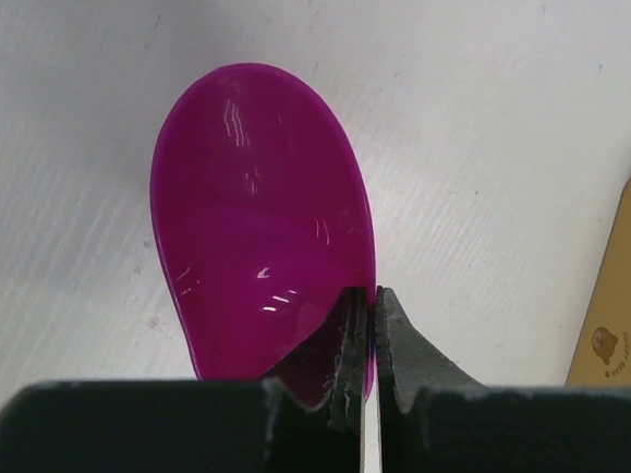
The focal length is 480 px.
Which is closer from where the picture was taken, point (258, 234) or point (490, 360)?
point (258, 234)

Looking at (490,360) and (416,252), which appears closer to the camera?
(416,252)

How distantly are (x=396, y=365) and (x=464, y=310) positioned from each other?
6.19 inches

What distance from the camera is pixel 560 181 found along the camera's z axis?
21.1 cm

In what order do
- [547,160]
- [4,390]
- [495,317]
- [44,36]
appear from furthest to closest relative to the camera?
[495,317] → [547,160] → [4,390] → [44,36]

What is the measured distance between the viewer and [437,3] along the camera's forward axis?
16.7cm

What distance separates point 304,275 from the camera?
156 millimetres

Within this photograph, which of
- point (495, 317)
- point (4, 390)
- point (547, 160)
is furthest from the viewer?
point (495, 317)

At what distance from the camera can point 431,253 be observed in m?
0.21

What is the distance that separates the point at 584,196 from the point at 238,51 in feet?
0.57

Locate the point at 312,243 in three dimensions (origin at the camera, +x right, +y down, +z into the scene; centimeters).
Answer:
(-0.1, 0.2, 15.4)

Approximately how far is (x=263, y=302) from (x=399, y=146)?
0.262 ft

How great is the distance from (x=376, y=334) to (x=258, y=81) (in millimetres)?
86

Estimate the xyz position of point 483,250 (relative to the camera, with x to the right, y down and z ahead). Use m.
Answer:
(0.079, 0.006, 0.215)

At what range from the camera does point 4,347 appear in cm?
17.7

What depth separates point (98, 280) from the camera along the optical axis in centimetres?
17.6

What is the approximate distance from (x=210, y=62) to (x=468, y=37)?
0.311ft

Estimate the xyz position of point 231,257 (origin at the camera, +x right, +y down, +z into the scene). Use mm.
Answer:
(-26, 7, 157)

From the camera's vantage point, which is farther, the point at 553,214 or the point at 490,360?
the point at 490,360

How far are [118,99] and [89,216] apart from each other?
0.131 ft

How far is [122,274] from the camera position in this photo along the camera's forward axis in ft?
0.58

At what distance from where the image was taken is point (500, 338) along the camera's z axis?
0.24 metres

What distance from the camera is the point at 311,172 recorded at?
149 mm
